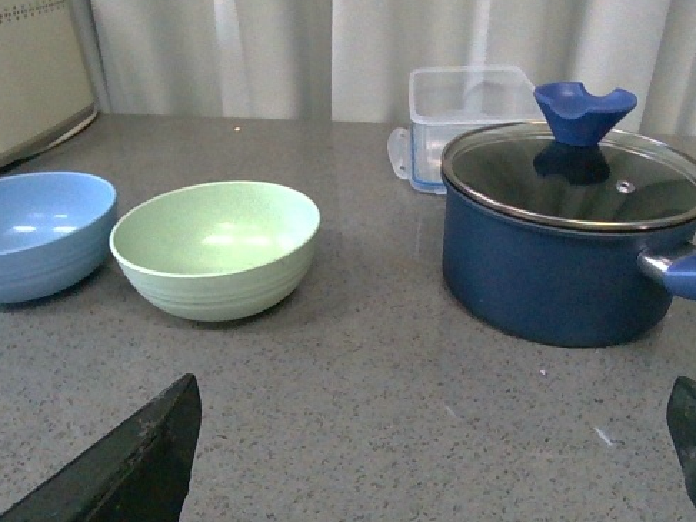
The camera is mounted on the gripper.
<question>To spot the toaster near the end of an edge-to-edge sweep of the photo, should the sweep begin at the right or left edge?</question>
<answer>right</answer>
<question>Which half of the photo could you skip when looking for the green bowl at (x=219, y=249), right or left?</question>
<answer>right</answer>
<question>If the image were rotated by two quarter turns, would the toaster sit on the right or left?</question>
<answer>right</answer>
